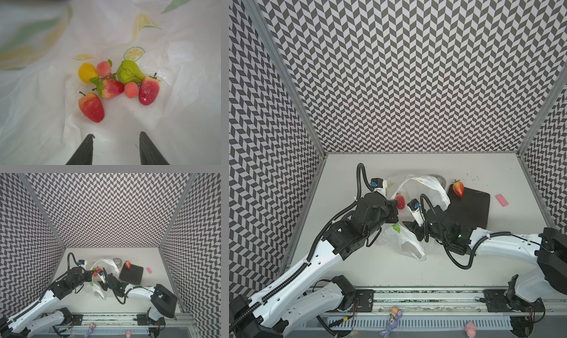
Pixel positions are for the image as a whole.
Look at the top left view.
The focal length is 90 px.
<question>What distance is the yellow fruit at (x=86, y=72) from the camera at?</question>
<answer>~0.243 metres</answer>
<question>What's the camera's distance to point (x=20, y=101)?</question>
<answer>~0.279 metres</answer>
<question>What's the depth of the green pear at (x=129, y=72) in this frame?</question>
<answer>~0.242 metres</answer>
<question>Tell me how far it is between point (x=8, y=149) and the yellow fruit at (x=86, y=72).</question>
<answer>~0.250 metres</answer>
<question>What's the distance from my viewpoint to point (x=88, y=113)?</question>
<answer>~0.216 metres</answer>
<question>How much distance separates the camera from point (x=8, y=149)?</question>
<answer>~0.211 metres</answer>
<question>What is the Euclidean distance between the green pear at (x=129, y=72) and point (x=20, y=101)?</question>
<answer>~0.338 metres</answer>
<question>Let me know the depth of point (x=208, y=123).</question>
<answer>~0.227 metres</answer>
